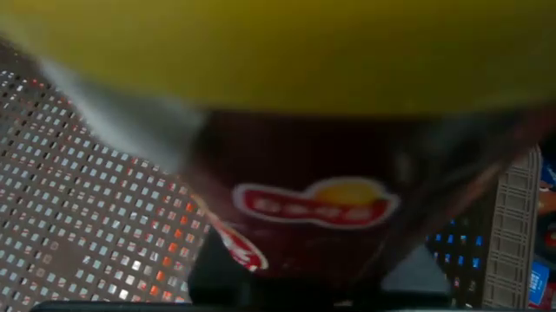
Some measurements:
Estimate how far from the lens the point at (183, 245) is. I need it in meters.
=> Roughly 0.217 m from the viewpoint.
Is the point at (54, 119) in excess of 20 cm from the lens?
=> yep
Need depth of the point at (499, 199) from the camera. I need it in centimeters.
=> Somewhere near 13.7 cm.
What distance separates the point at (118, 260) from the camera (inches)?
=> Its depth is about 8.8 in.
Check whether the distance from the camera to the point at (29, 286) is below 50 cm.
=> yep
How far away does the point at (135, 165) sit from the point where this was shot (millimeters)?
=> Around 245 mm.
